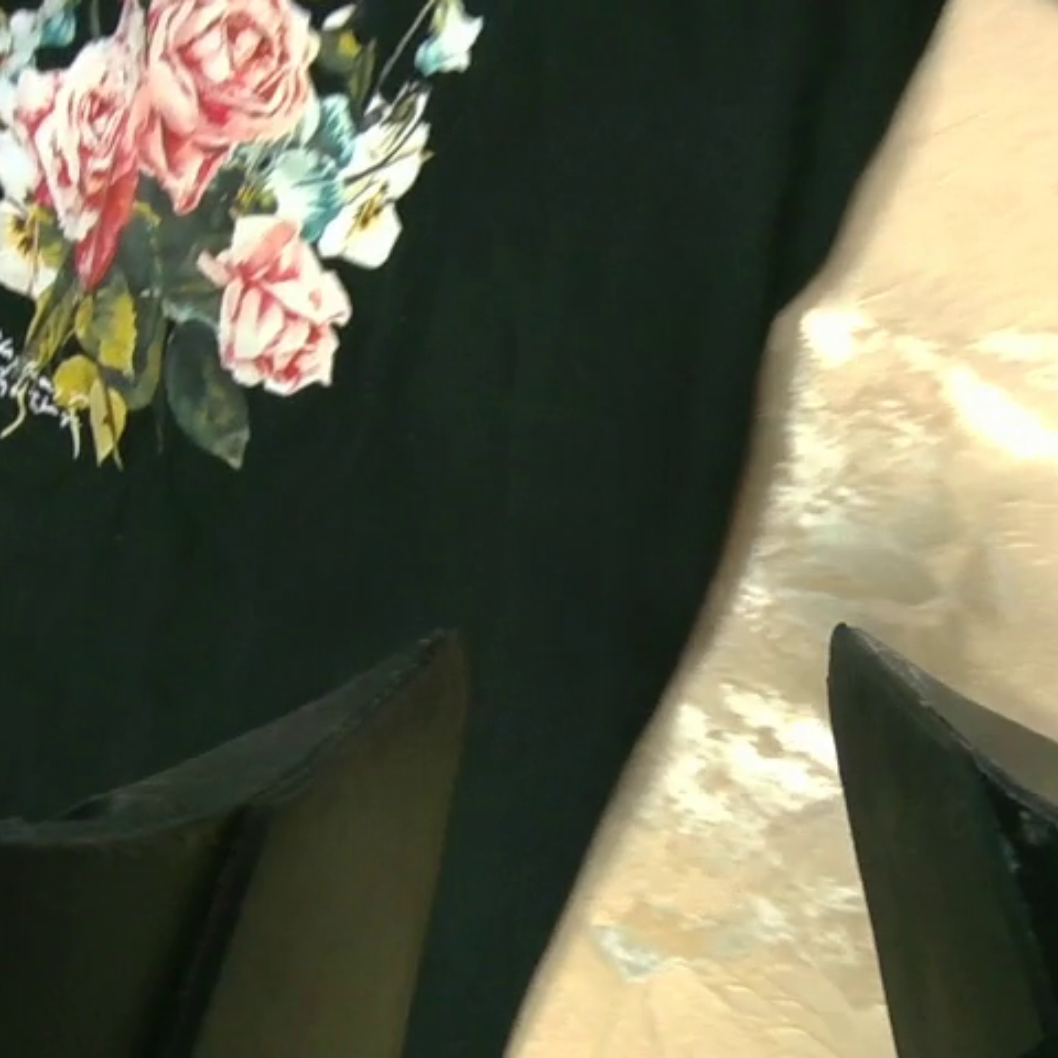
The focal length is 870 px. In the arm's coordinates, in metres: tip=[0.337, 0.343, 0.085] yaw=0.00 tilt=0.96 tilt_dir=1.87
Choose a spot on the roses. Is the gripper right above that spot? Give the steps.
Roses: pixel (195, 133)
Where the gripper would land: (752, 621)
Gap right in the image: about -0.177 m
Gap up in the image: about 0.148 m
Image right, in the arm's axes = (cos(yaw), sin(yaw)) = (cos(0.00), sin(0.00)) = (1.000, 0.000)
Image up, in the arm's axes = (-sin(yaw), cos(yaw)) = (0.000, 1.000)
Move = gap right * image right + gap up * image up = -0.177 * (1.000, 0.000) + 0.148 * (0.000, 1.000) = (-0.177, 0.148) m
New position = tip + move = (0.337, 0.343) + (-0.177, 0.148) = (0.160, 0.491) m
Distance to move = sqrt((-0.177)^2 + 0.148^2) = 0.231 m
Lined up (within 0.02 m)? 0.231 >= 0.02, so no
